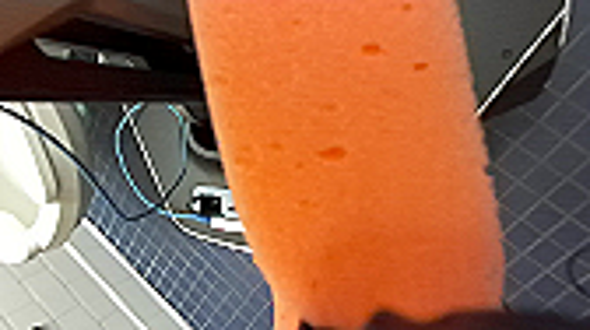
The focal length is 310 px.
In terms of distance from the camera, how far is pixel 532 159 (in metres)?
0.550

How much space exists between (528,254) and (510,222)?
70 millimetres

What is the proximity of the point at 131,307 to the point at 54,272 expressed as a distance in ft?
0.879

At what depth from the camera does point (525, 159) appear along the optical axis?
55.5cm

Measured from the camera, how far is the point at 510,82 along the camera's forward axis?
327mm

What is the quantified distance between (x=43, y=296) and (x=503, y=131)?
4.139 feet

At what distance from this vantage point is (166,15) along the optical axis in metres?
0.185

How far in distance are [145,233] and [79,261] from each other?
0.856 ft

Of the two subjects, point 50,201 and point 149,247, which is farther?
point 149,247

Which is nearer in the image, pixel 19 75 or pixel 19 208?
pixel 19 75

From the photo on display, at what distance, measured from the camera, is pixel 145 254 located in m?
1.042

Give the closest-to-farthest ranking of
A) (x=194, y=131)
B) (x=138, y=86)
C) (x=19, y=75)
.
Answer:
(x=19, y=75) < (x=138, y=86) < (x=194, y=131)

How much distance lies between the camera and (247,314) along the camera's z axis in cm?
92.5

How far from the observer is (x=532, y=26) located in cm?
31.2

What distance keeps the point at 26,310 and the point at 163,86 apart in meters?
1.040

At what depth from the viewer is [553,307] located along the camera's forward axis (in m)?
0.591

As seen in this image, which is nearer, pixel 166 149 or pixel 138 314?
pixel 166 149

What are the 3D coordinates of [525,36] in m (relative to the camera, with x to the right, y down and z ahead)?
(0.246, -0.135, 0.314)

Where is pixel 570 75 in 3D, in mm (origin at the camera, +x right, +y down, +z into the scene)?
(476, -155, 510)

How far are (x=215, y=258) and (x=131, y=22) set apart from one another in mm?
842

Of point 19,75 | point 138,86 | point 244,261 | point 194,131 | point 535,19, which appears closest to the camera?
point 19,75

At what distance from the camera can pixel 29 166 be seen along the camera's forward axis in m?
0.576

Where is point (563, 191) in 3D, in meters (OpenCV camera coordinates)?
(0.494, 0.042, 0.542)
